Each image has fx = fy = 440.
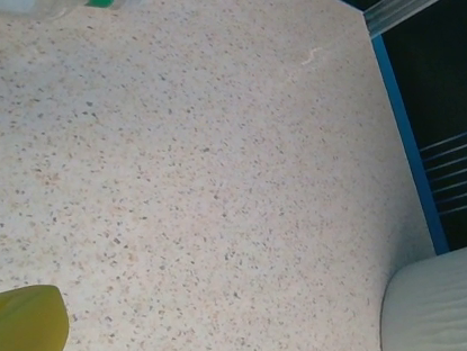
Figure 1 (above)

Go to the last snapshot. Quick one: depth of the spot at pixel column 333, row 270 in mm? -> 463
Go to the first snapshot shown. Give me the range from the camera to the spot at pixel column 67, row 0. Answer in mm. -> 319
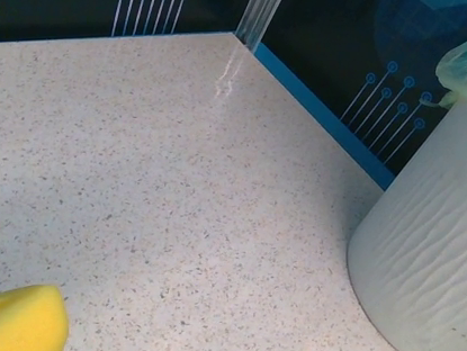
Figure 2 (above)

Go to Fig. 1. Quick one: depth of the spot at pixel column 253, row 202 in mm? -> 419
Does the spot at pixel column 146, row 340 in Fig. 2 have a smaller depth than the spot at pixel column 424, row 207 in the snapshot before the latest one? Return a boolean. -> True
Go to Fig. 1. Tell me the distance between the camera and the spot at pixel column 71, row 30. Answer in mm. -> 349
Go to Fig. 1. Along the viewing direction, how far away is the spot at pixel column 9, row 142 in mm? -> 295
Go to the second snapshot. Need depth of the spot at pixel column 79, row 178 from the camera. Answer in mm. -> 470
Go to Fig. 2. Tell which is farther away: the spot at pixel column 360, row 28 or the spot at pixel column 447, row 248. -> spot at pixel column 360, row 28
